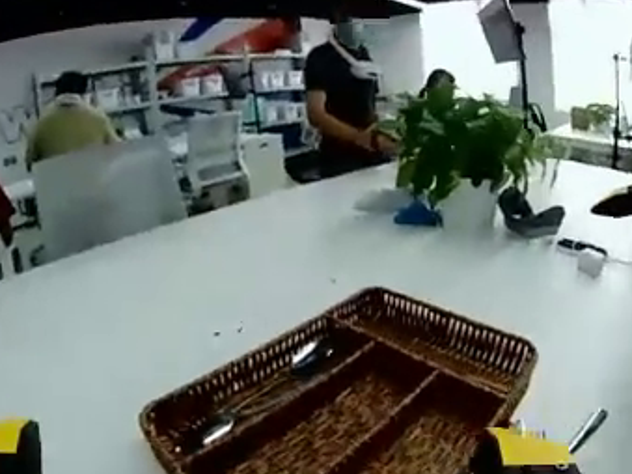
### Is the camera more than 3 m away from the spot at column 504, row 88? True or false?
true

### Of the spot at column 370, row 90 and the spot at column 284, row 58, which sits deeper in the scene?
spot at column 284, row 58

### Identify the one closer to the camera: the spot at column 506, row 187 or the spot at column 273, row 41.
spot at column 506, row 187

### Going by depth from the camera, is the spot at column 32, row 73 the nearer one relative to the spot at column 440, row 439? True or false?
false

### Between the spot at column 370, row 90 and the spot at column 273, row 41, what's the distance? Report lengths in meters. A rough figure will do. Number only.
4.0

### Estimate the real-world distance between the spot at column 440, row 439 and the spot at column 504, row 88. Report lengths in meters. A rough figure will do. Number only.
5.0

